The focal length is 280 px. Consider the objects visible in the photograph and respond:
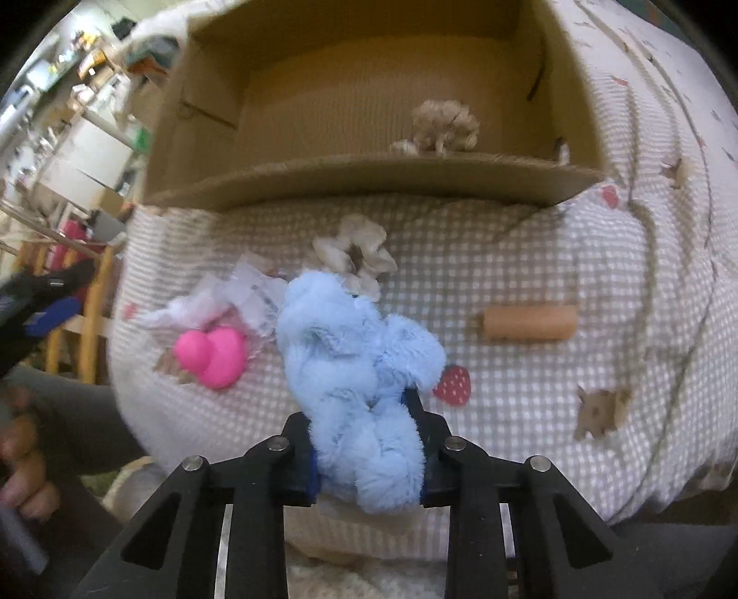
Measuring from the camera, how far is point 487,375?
5.46 inches

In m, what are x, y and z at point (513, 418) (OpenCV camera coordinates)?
(0.077, 0.052, 0.128)

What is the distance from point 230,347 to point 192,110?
0.697 ft

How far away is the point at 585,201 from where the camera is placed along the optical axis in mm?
136

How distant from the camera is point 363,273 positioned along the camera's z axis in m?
0.15

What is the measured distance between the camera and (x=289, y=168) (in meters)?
0.12

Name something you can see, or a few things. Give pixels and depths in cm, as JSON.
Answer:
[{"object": "cardboard box", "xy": [369, 180], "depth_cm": 13.9}, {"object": "blue plush toy", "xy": [351, 360], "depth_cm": 9.7}, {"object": "bed", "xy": [508, 258], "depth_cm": 14.1}]

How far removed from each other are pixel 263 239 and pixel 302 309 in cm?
12.3

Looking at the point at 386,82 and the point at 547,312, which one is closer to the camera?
the point at 547,312

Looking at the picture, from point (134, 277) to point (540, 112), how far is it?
0.42 metres

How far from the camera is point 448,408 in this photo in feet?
0.46

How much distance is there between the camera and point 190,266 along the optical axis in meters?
0.21

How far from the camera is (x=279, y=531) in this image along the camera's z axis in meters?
0.05

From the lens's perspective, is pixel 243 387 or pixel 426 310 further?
pixel 243 387

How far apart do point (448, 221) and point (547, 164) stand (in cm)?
7.5

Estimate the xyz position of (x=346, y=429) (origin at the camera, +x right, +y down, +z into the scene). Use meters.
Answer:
(-0.006, 0.034, 0.082)

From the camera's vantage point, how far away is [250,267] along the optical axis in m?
0.19

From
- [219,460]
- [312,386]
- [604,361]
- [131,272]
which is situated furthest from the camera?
[131,272]
